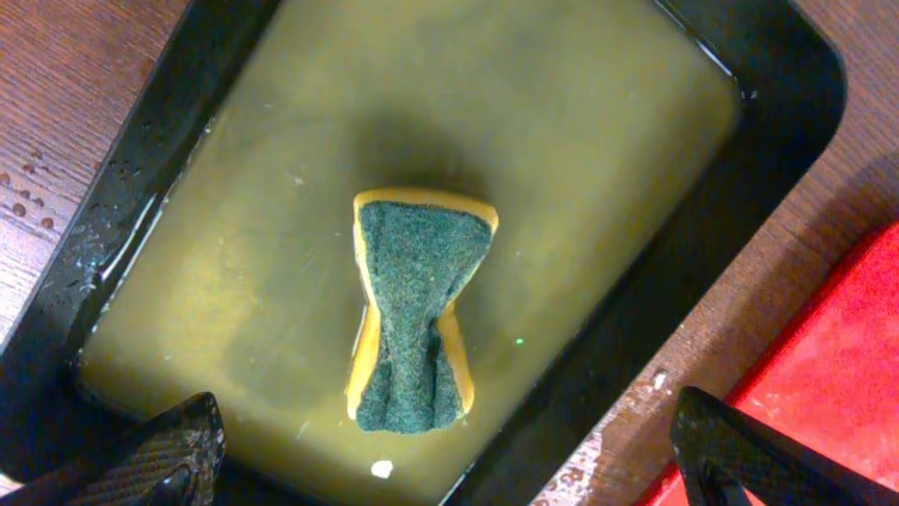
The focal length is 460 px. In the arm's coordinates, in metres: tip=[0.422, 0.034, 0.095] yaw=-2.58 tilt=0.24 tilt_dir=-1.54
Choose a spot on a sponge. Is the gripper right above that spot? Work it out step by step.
Sponge: at (423, 229)
Spot straight below the gripper: (422, 295)
Gap right in the picture ≈ 0.001 m
Gap up in the picture ≈ 0.026 m
Picture right, in the arm's axes = (cos(yaw), sin(yaw)) = (cos(-2.58), sin(-2.58)) = (-0.846, -0.533)
Picture up, in the arm's axes = (-sin(yaw), cos(yaw)) = (0.533, -0.846)
Move = gap right × picture right + gap up × picture up = 0.001 × (-0.846, -0.533) + 0.026 × (0.533, -0.846) = (0.013, -0.023) m
New position = tip + move = (0.422, 0.034) + (0.013, -0.023) = (0.435, 0.011) m
Length of the move = √(0.013² + (-0.023)²) = 0.026 m
Lined up (within 0.02 m)? 0.026 ≥ 0.02, so no
